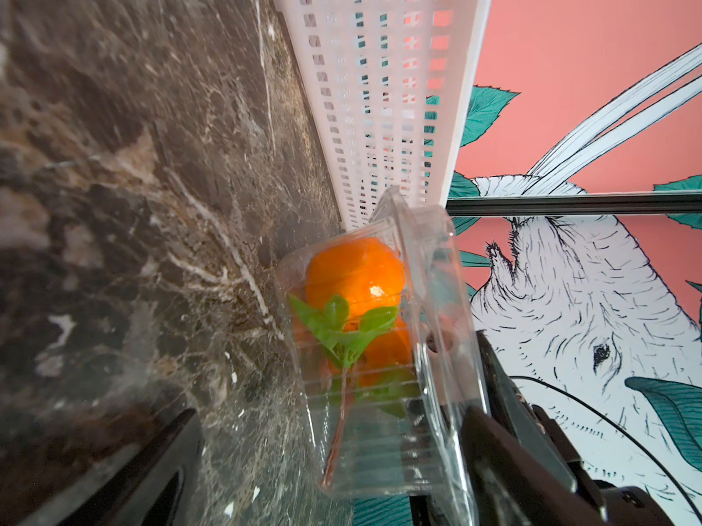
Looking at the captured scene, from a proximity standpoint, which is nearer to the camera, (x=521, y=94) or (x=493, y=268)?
(x=521, y=94)

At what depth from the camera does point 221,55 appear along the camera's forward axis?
0.114 meters

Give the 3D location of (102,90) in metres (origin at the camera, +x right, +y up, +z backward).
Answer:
(-0.061, 0.040, -0.067)

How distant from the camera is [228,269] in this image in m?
0.123

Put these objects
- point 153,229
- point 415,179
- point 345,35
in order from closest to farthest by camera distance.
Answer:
point 153,229, point 345,35, point 415,179

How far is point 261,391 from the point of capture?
0.517 ft

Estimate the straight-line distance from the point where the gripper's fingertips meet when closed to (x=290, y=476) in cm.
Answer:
14.6

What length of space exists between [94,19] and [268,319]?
5.21 inches

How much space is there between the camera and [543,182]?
2.290 ft

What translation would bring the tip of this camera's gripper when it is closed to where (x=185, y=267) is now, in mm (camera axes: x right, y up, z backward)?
(-50, 47, -1)

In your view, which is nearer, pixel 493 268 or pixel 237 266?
pixel 237 266

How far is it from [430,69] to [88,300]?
0.186 meters

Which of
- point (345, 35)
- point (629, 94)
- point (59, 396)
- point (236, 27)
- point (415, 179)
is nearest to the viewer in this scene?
point (59, 396)

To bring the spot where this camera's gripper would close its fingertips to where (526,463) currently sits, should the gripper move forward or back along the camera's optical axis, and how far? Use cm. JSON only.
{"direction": "back", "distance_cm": 2.2}

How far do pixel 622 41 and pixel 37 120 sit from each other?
63.4cm

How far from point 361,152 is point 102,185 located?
19.9 centimetres

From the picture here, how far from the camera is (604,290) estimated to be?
2.233 ft

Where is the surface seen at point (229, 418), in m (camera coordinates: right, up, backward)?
(-0.054, -0.064, -0.128)

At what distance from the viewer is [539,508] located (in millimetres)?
67

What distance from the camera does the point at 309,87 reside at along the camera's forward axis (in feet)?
0.676

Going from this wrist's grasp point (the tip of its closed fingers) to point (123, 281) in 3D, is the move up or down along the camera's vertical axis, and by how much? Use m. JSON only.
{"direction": "up", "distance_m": 0.043}

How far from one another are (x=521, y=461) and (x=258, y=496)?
0.470 feet

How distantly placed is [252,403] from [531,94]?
1.950 feet

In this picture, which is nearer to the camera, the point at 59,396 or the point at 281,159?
the point at 59,396

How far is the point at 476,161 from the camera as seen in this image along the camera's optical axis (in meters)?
0.646

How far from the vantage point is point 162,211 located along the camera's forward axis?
86mm

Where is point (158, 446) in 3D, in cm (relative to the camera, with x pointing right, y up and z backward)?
(-5.0, -4.4, -7.3)
